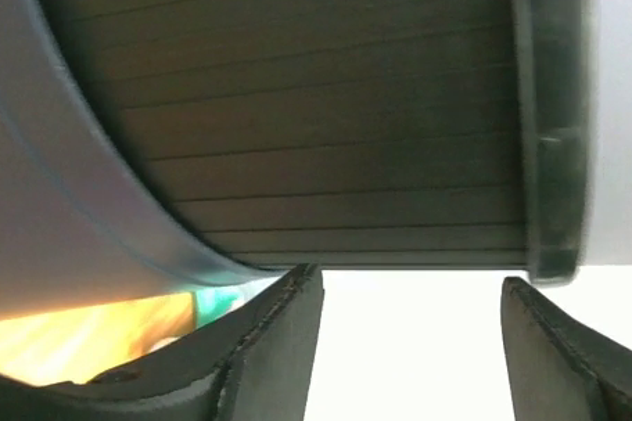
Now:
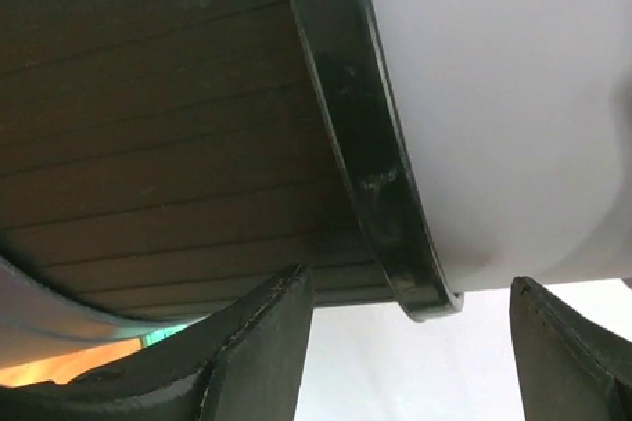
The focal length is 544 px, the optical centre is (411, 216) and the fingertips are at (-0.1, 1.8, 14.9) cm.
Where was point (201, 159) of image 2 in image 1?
[366, 102]
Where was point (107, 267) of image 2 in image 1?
[242, 207]
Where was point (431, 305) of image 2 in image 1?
[558, 274]
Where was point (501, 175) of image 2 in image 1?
out of view
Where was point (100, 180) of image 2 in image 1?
[258, 116]
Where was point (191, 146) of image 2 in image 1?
[360, 86]
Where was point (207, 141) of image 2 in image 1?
[377, 83]
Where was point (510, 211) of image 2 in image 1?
out of view
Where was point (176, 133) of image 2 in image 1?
[348, 72]
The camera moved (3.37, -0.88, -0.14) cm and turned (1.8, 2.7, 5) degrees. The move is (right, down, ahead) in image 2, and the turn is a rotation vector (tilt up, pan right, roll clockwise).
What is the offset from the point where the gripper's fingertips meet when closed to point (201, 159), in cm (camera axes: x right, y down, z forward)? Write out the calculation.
In image 1: (366, 102)
Lens distortion: small
Without the rotation = (366, 102) rotated by (-1.8, -2.7, -5) degrees = (331, 125)
Parallax in x = 331 - 201 = 130 px
Pixels from centre = 331 - 411 = -80 px
Depth = (focal length * move right - pixels from centre * move ahead) / parallax = (544 * 3.37 - (-80) * (-0.14)) / 130 = (1833.28 - 11.2) / 130 = 1822.08 / 130 = 14.0 cm
Right of the camera = (x - centre x) * depth / focal length = (201 - 411) * 14.0 / 544 = -5.4 cm
Down from the camera = (y - centre y) * depth / focal length = (159 - 216) * 14.0 / 544 = -1.5 cm
From the fingertips = (right, down, depth) - fingertips = (-5.4, -1.5, 14.0) - (-0.1, 1.8, 14.9) = (-5.3, -3.3, -0.9) cm
Between the fingers? no
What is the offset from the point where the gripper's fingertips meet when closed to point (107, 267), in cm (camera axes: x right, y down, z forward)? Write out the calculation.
In image 1: (242, 207)
Lens distortion: small
Without the rotation = (242, 207) rotated by (-1.8, -2.7, -5) degrees = (214, 240)
Parallax in x = 214 - 107 = 107 px
Pixels from centre = 214 - 411 = -197 px
Depth = (focal length * move right - pixels from centre * move ahead) / parallax = (544 * 3.37 - (-197) * (-0.14)) / 107 = (1833.28 - 27.58) / 107 = 1805.7 / 107 = 16.9 cm
Right of the camera = (x - centre x) * depth / focal length = (107 - 411) * 16.9 / 544 = -9.4 cm
Down from the camera = (y - centre y) * depth / focal length = (267 - 216) * 16.9 / 544 = 1.6 cm
From the fingertips = (right, down, depth) - fingertips = (-9.4, 1.6, 16.9) - (-0.1, 1.8, 14.9) = (-9.3, -0.2, 2.0) cm
Between the fingers? no
